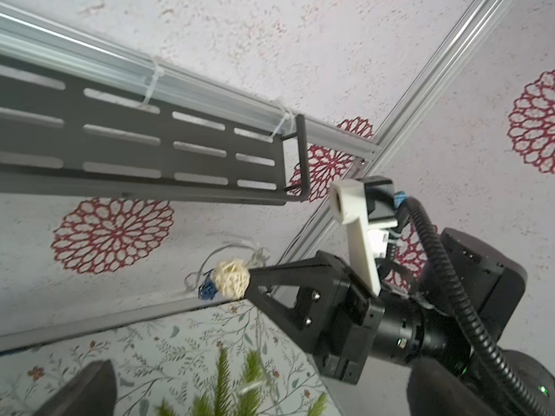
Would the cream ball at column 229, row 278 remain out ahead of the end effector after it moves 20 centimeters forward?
no
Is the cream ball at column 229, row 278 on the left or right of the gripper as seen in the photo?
left
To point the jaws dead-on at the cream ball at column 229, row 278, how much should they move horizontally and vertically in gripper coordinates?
left 3.2 centimeters, down 9.1 centimeters
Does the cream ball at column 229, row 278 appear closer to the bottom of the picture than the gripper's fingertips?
no
